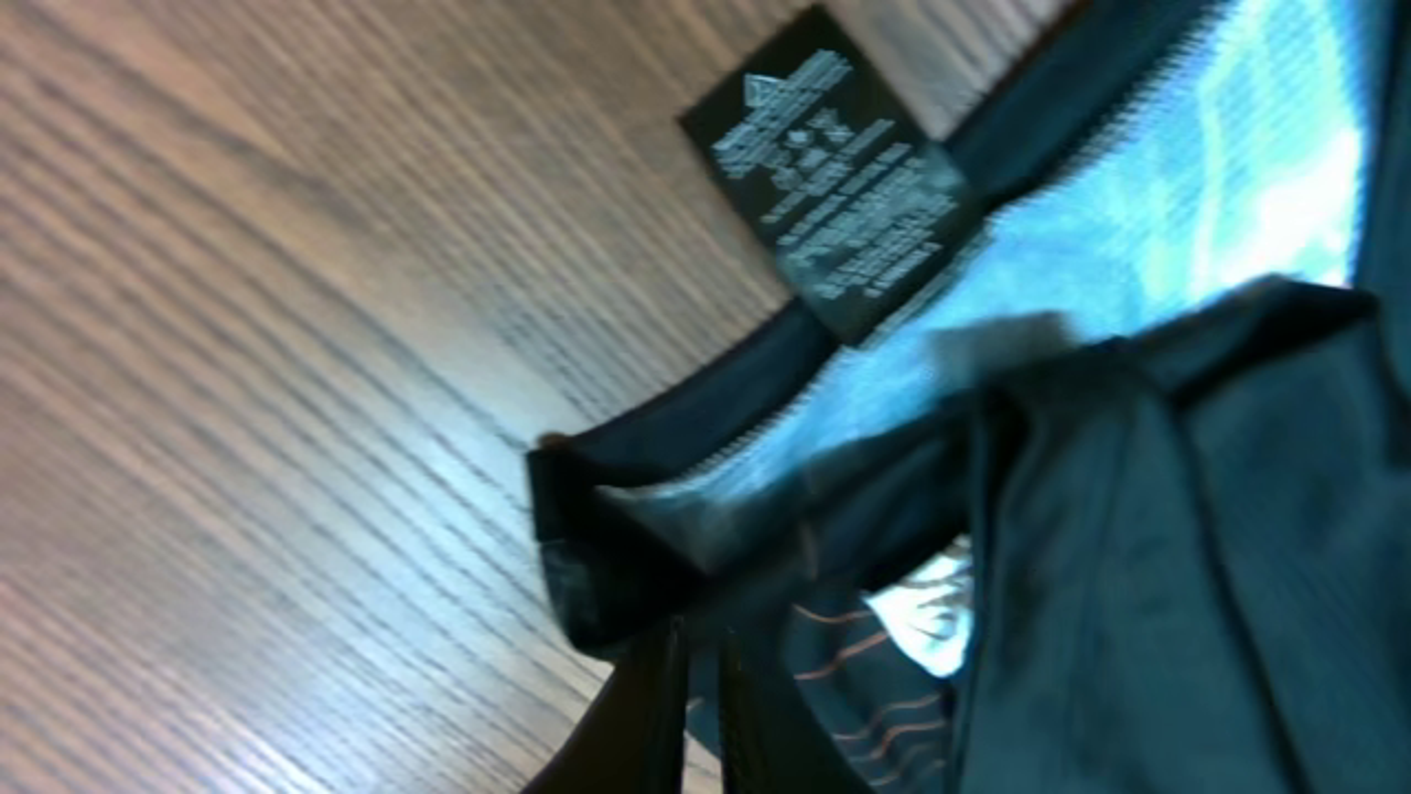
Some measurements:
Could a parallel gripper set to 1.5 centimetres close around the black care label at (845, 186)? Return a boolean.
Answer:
false
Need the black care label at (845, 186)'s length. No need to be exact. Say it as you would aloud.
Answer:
five centimetres
